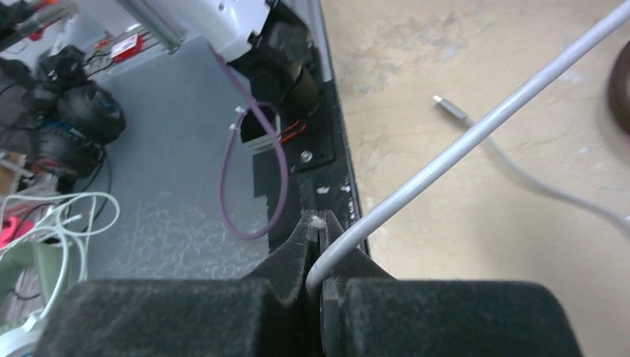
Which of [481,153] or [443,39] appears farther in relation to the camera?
[443,39]

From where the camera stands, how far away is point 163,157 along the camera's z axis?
575 millimetres

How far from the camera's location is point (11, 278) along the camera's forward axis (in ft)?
1.856

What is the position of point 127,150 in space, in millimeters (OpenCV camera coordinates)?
(-326, -49, 624)

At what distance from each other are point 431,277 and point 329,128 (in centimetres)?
21.9

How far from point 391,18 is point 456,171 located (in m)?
0.257

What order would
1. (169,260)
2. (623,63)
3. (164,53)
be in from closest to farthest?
(623,63)
(169,260)
(164,53)

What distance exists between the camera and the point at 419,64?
45.2cm

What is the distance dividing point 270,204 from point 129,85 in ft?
1.497

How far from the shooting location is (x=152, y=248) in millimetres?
506

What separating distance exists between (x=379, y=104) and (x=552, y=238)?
24.2 cm

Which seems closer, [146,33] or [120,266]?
[120,266]

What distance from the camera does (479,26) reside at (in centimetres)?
43.7

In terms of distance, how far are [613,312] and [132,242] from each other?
567 mm

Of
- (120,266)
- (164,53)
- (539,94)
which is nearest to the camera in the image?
(539,94)

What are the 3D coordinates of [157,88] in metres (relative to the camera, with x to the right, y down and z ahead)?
(-0.291, -0.166, 0.663)

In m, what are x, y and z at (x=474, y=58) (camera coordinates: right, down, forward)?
(0.191, -0.144, 0.423)

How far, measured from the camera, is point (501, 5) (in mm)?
437

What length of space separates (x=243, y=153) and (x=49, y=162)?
0.338 meters

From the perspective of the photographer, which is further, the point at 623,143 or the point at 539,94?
the point at 539,94

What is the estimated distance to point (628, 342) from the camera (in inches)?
10.53

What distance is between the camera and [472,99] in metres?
0.402

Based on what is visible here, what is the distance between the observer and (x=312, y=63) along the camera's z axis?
0.515 metres
